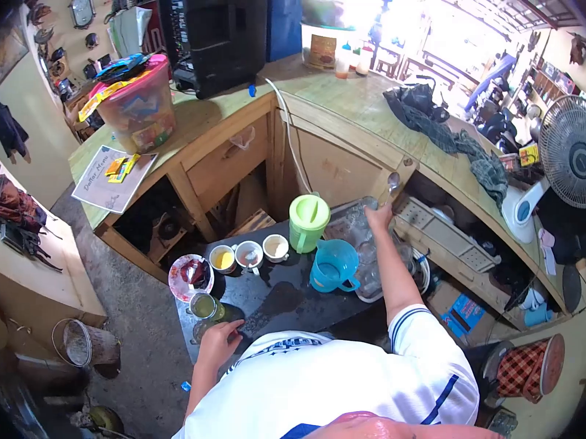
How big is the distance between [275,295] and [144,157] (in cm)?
59.4

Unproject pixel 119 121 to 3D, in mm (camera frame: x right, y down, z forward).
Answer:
(-475, -262, 435)

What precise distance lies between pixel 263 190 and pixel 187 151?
71.3 centimetres

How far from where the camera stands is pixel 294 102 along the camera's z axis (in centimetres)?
75.8

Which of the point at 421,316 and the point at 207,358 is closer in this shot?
the point at 421,316

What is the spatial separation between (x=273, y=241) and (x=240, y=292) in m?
0.20

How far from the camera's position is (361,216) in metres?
0.77

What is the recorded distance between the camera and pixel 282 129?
2.993 feet

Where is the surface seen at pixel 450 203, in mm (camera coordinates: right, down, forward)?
(719, -69, 844)

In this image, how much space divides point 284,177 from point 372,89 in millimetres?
625

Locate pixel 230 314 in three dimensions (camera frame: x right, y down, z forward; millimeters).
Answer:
(-200, 304, 660)

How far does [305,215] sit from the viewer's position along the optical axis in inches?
24.10

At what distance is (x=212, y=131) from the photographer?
2.095 ft

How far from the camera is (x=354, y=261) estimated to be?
59.1 centimetres

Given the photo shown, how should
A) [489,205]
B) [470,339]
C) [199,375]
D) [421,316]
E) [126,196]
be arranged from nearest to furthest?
[421,316] → [199,375] → [126,196] → [489,205] → [470,339]

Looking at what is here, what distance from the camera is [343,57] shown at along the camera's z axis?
0.80 metres

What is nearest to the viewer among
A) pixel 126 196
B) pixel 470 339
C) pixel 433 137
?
pixel 126 196

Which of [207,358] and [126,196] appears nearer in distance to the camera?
[207,358]

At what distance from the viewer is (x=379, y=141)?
2.156 feet

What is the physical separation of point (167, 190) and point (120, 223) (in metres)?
0.25

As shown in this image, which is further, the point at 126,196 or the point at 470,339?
the point at 470,339

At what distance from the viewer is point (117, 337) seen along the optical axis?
1147mm

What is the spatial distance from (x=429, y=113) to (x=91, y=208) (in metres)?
1.23
